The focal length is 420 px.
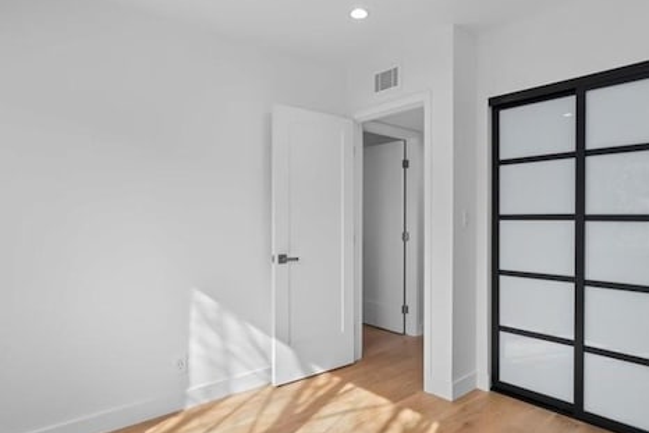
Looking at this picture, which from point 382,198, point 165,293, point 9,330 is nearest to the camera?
point 9,330

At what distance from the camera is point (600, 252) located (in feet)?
8.43

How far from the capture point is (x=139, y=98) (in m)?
2.84

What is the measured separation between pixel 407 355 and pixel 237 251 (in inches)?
76.7

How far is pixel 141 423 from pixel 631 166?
3.46 metres

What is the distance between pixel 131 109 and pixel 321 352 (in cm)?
236

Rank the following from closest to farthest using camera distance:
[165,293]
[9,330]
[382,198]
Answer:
[9,330]
[165,293]
[382,198]

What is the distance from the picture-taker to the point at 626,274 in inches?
96.5

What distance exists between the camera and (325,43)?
11.1 ft

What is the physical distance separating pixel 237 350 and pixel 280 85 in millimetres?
2153

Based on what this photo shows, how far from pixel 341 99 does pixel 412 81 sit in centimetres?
84

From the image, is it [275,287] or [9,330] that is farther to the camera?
[275,287]

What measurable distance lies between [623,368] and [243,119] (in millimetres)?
3087

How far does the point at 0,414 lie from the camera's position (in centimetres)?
235

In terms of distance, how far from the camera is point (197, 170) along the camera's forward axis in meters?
3.07

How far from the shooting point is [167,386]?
290 cm

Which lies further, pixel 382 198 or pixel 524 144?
pixel 382 198

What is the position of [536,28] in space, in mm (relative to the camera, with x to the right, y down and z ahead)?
(1478, -1304, 2852)

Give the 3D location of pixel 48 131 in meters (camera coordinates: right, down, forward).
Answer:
(-1.59, -0.49, 2.52)

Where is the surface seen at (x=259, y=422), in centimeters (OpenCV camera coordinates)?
(-41, 134, 273)

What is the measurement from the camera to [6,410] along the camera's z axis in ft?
7.76

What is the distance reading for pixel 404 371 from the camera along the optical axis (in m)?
3.57

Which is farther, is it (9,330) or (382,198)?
(382,198)
